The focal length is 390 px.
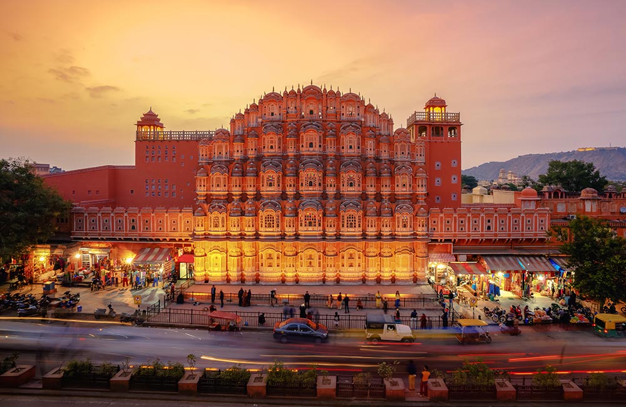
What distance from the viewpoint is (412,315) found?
91.6 ft

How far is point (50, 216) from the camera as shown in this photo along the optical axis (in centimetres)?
3741

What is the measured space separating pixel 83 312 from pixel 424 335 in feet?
85.2

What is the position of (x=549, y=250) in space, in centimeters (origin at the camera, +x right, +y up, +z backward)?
(2410, -474, -3925)

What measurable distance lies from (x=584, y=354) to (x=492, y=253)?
51.7 feet

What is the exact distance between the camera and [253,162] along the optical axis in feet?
132

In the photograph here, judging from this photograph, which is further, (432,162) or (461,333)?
(432,162)

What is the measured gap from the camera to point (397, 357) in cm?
2264

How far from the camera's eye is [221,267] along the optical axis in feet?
129

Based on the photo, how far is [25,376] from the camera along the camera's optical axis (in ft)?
57.8

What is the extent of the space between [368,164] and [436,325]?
1787 cm

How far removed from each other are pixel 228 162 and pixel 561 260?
3481 cm

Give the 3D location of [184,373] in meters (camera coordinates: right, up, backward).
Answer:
(-5.73, -7.61, -17.28)

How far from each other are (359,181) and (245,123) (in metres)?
14.0

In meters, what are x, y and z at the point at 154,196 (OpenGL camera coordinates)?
(-20.05, 0.91, -48.75)

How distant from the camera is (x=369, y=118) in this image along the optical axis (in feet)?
136

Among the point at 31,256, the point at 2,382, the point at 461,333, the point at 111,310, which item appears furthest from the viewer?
the point at 31,256

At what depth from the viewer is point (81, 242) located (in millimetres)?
41219

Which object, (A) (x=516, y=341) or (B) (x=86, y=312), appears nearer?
(A) (x=516, y=341)

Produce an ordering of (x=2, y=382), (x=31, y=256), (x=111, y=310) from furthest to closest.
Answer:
(x=31, y=256) → (x=111, y=310) → (x=2, y=382)

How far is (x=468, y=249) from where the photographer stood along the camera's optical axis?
129 feet

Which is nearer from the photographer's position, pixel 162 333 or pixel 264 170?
pixel 162 333

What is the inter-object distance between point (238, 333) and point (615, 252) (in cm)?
2813
